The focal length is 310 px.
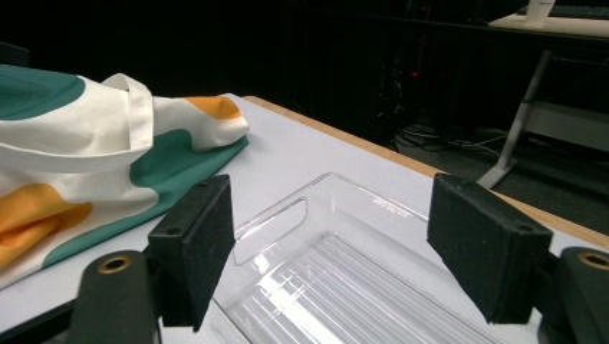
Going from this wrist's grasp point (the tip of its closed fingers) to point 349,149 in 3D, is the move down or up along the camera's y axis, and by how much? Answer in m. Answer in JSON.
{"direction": "up", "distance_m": 0.042}

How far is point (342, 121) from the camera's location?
172.1 cm

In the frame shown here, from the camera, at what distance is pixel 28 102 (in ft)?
1.02

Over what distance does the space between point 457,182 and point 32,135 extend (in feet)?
1.19

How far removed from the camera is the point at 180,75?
1331mm

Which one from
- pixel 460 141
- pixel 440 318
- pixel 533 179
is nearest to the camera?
pixel 440 318

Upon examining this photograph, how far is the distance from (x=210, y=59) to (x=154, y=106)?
1147mm

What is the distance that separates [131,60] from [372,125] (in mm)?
1185

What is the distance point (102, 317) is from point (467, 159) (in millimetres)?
1901

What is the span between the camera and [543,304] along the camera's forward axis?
6.6 cm

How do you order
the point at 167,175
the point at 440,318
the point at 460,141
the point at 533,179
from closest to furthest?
the point at 440,318 → the point at 167,175 → the point at 533,179 → the point at 460,141

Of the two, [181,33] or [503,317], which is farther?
[181,33]

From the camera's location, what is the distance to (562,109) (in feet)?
4.42

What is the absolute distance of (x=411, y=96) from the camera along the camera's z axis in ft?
6.58

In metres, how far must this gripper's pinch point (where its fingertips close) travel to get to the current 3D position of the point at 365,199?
0.18

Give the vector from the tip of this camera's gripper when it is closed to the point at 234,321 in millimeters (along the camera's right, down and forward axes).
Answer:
(-66, 118, 146)

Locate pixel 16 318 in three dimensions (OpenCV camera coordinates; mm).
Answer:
(-245, 126, 266)

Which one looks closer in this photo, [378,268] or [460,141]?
[378,268]

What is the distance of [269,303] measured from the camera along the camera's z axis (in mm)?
276

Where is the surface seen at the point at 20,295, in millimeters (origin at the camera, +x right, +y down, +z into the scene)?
(-258, 114, 284)

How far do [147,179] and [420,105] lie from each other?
1988 millimetres

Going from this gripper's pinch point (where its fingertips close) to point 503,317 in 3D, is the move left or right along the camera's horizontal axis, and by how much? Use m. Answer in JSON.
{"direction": "right", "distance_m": 0.038}

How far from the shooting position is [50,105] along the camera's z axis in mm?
310

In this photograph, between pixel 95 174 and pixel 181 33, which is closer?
pixel 95 174

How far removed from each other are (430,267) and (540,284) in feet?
0.86

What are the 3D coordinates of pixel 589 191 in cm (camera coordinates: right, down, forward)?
(136.4, 9.4, 148.1)

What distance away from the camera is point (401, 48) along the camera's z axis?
5.805ft
